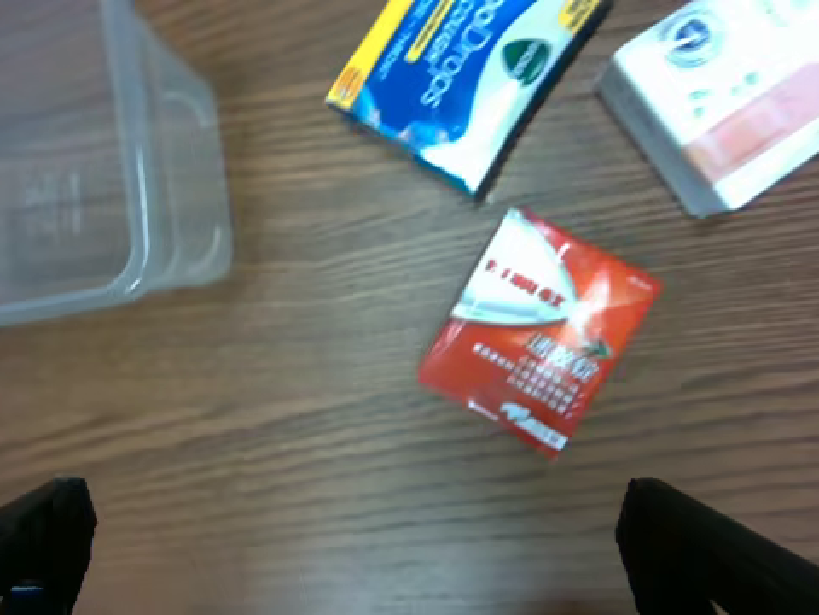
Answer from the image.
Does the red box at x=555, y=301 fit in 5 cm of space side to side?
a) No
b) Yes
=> a) No
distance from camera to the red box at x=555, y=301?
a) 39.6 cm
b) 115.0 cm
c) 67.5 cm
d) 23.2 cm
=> d) 23.2 cm
